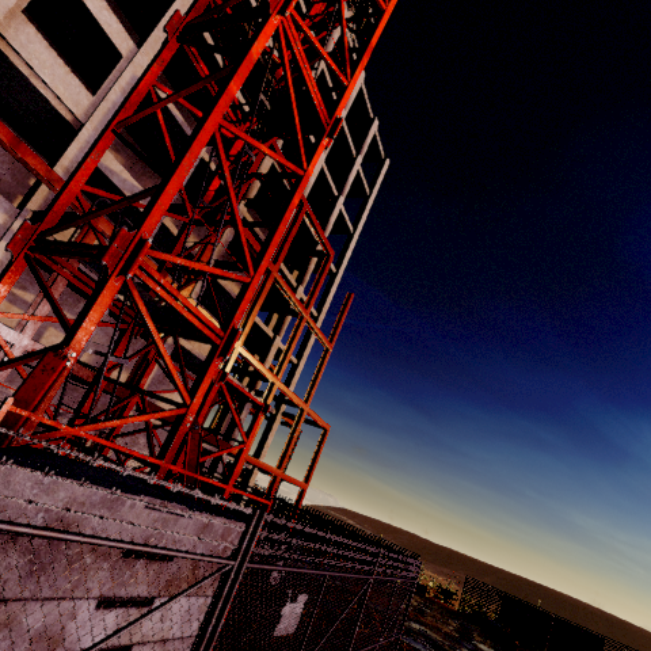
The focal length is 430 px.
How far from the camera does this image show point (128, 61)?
16.6 metres

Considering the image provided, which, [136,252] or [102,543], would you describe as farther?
[136,252]

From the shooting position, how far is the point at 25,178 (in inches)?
687

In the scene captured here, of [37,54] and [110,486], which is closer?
[110,486]

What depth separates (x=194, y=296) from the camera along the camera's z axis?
2122 centimetres

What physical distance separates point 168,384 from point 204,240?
764 inches

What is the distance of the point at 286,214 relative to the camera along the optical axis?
8.25m

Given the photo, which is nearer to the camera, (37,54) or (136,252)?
(136,252)

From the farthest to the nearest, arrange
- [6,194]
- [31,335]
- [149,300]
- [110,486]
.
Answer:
[6,194] → [31,335] → [149,300] → [110,486]

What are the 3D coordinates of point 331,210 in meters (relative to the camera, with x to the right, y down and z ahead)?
(0.27, -8.25, 32.24)

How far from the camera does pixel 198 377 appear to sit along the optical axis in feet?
22.9

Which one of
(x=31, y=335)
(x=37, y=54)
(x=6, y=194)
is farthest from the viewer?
(x=6, y=194)

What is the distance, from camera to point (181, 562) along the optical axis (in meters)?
5.01

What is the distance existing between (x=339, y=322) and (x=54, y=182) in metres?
18.5

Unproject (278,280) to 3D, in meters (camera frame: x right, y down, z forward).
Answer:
(-2.32, -2.11, 20.62)

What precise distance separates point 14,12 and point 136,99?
9.93 meters

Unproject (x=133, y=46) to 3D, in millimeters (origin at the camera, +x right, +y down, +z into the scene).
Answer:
(-7429, -10626, 16758)

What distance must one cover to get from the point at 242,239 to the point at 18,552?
17.4 feet

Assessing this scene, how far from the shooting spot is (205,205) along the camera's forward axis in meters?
7.60

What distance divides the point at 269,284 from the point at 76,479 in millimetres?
16615

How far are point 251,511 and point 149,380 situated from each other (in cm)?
1801

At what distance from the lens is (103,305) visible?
5.15 metres

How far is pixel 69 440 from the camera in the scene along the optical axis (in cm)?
732
